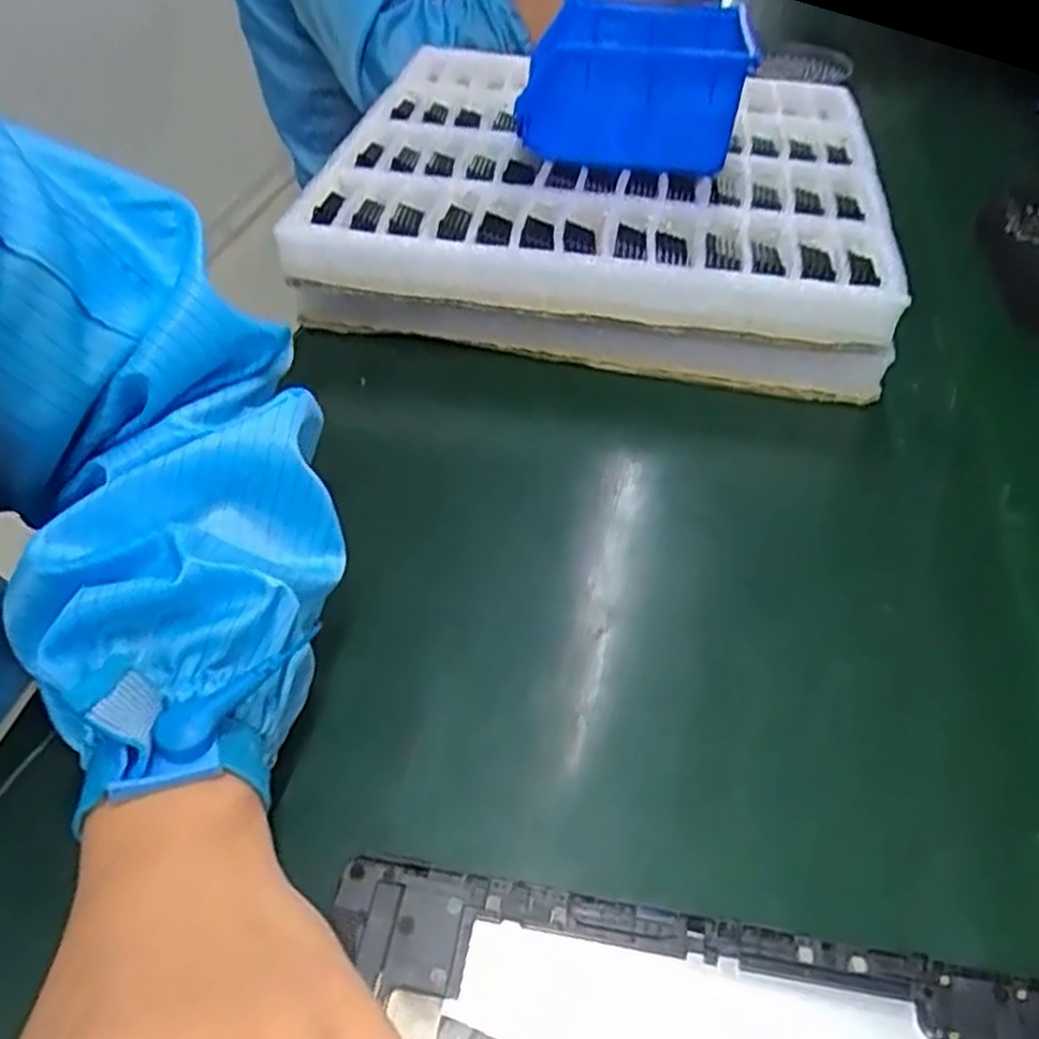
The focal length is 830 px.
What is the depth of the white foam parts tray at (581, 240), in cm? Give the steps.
Edges: (276, 224), (909, 304)
Physical size ≈ 39.9 cm
Size in pixels = √((909 - 276)² + (304 - 224)²) = 638 px
Depth = focal length · physical size / size in pixels = 830 · 39.9 / 638 = 51.9 cm
